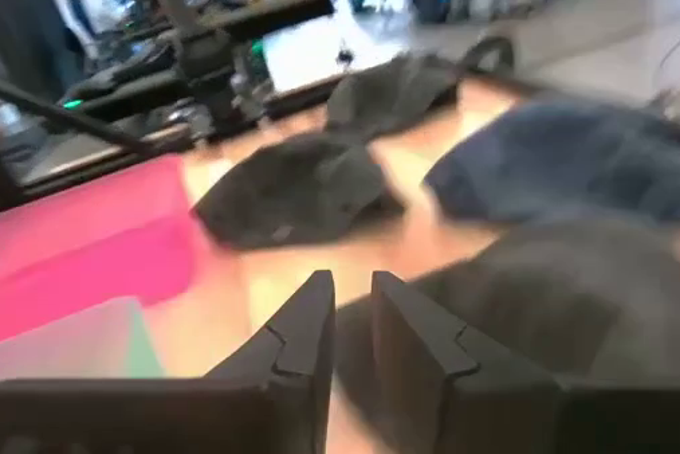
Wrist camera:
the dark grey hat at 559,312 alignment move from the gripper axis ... right: 11cm and down: 6cm
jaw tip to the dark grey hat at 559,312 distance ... 15cm
